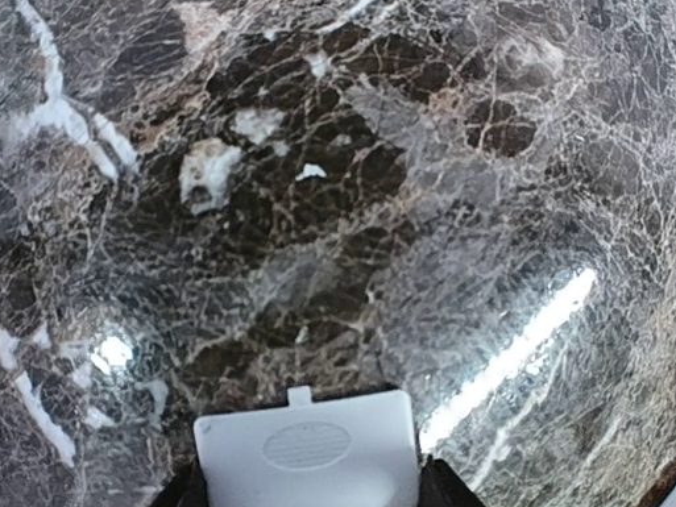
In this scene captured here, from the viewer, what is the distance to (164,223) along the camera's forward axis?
0.093 meters

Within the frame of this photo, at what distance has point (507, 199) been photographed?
0.340 feet

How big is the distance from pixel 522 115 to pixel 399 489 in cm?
9.5

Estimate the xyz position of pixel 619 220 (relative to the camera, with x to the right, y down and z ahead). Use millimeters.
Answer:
(78, -9, 109)

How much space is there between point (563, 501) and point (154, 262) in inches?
5.07

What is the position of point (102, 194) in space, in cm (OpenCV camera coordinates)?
(-5.2, -1.3, 9.1)

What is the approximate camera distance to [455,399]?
0.336ft

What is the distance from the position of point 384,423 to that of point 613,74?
114 mm

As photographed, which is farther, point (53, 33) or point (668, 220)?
point (668, 220)

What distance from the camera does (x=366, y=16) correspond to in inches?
3.87

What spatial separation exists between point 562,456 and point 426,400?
1.88 inches

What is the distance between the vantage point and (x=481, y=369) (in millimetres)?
103

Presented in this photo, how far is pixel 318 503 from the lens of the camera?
93mm

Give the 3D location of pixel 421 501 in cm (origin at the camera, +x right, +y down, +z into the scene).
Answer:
(1.7, 4.8, 7.8)

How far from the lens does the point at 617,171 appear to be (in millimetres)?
108

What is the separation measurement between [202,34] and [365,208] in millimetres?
56

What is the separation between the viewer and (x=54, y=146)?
3.50 inches

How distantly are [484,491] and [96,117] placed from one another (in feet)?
0.439

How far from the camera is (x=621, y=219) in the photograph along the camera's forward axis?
109 millimetres
